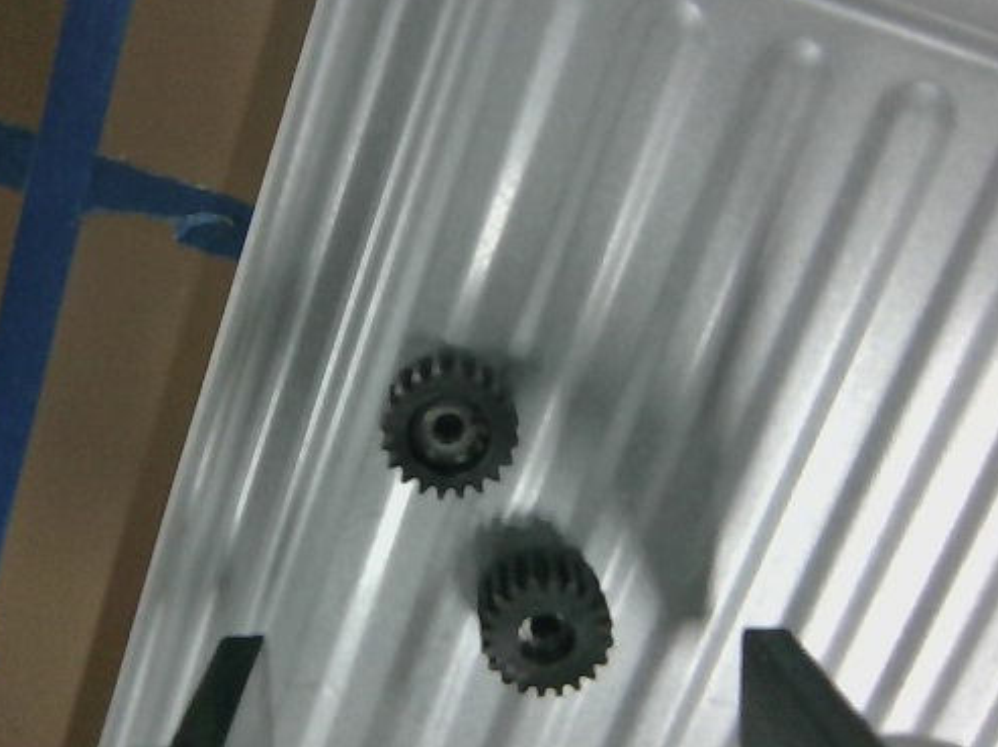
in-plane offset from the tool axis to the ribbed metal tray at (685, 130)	3 centimeters right; 9 centimeters up.
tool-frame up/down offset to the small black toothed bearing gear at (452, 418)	5 centimeters up.
